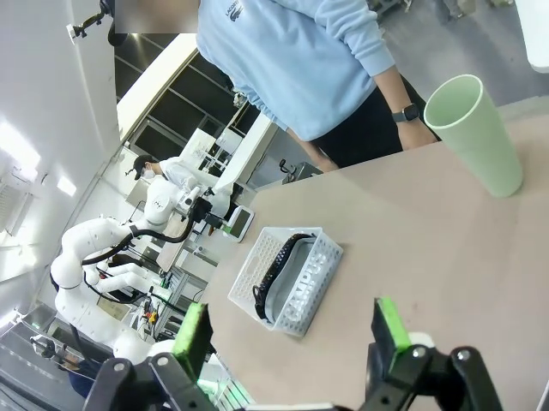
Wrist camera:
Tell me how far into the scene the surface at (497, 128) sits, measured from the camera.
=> 0.276 metres
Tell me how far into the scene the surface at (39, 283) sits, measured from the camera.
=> 4.132 metres
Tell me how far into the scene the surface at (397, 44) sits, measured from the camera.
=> 3.116 metres
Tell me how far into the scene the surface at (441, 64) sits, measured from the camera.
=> 2.154 metres
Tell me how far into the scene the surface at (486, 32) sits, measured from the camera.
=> 1.779 metres
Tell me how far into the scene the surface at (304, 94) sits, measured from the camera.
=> 0.677 metres
